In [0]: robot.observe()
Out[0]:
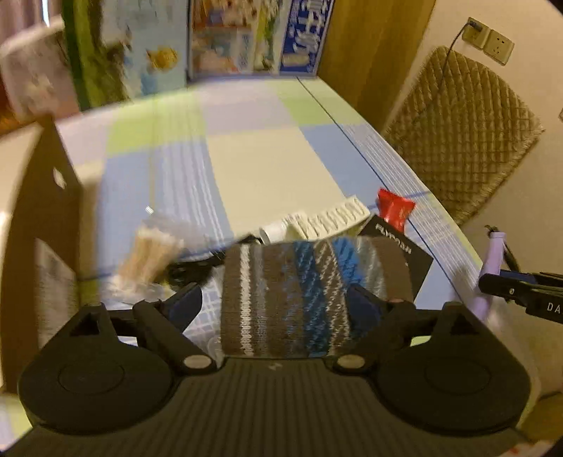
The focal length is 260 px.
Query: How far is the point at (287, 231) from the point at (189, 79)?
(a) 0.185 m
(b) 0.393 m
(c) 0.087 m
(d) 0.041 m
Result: (b)
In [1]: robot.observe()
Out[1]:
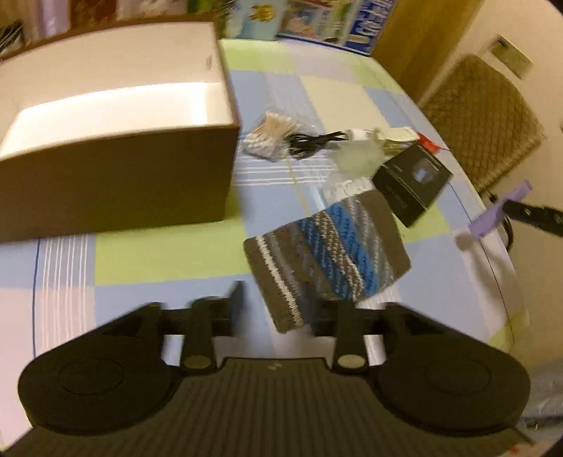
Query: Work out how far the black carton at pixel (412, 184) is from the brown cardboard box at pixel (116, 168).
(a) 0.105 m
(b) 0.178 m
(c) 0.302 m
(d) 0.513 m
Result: (c)
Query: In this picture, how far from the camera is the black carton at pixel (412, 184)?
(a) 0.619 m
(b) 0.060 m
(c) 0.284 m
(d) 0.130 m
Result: (c)
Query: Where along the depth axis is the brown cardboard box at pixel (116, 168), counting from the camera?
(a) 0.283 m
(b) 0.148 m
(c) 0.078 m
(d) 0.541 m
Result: (b)
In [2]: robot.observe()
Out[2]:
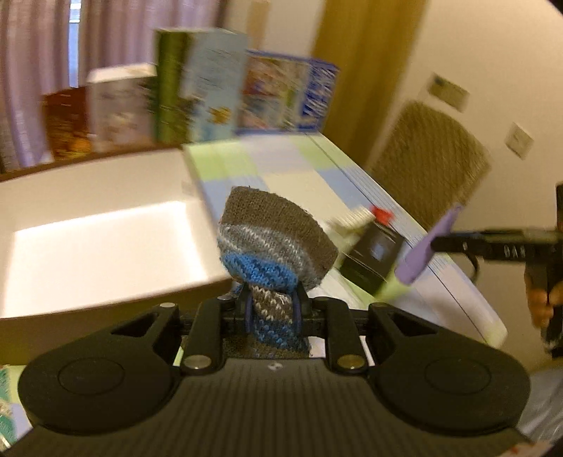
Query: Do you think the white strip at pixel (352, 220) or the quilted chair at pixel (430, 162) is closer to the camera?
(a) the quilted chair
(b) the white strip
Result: (b)
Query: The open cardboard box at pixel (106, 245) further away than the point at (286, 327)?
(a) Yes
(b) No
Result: (a)
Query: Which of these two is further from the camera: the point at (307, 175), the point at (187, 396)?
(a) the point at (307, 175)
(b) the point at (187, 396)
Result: (a)
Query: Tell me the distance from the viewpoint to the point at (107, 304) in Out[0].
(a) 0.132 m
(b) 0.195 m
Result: (b)
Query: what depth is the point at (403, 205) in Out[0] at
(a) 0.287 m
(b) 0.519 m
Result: (a)
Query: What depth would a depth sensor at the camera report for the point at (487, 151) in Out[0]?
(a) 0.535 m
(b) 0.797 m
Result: (a)
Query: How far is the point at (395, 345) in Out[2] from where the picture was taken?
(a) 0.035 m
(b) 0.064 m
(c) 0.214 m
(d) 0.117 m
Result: (b)
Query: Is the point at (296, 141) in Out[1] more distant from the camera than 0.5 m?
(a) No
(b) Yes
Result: (a)
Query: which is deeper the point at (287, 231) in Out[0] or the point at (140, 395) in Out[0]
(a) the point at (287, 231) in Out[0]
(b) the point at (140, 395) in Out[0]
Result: (a)
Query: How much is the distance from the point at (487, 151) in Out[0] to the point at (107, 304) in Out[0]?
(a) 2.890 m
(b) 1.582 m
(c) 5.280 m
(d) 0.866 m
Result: (d)
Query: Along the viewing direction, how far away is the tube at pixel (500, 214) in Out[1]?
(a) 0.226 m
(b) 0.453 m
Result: (a)
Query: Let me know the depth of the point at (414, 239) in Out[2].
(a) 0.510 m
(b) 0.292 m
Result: (a)
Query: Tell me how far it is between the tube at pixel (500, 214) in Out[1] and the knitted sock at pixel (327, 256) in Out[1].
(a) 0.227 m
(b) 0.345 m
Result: (a)
